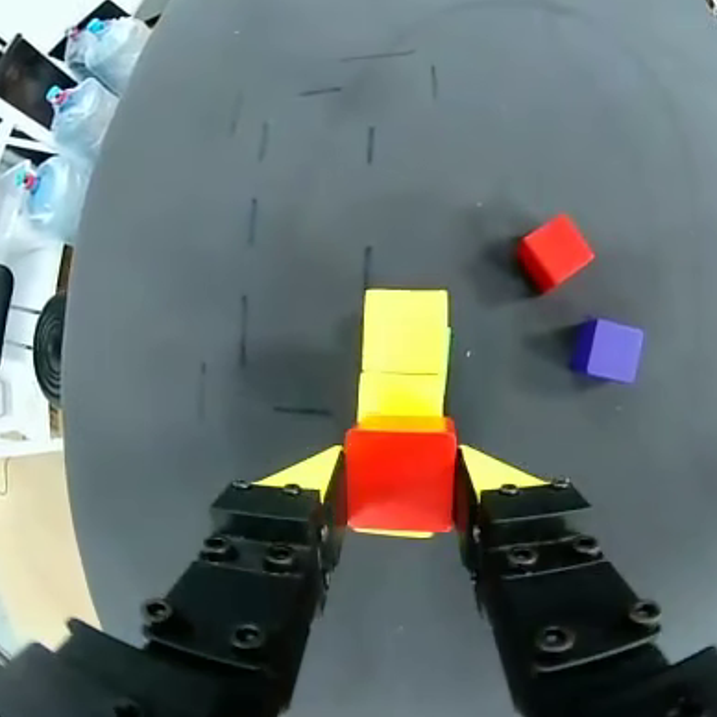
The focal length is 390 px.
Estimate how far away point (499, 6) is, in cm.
26.7
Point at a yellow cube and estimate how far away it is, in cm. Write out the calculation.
Pixel: (387, 392)
Opposite edges: (359, 397), (444, 397)
Apparent size = 444 - 359 = 85 px
True size ≈ 3.1 cm
Depth = focal length * true size / apparent size = 390 * 3.1 / 85 = 14.2 cm
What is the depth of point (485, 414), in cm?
21.8
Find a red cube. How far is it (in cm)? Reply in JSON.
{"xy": [555, 250], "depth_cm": 19.9}
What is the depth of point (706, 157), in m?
0.223
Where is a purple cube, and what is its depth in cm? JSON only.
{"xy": [608, 346], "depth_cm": 18.6}
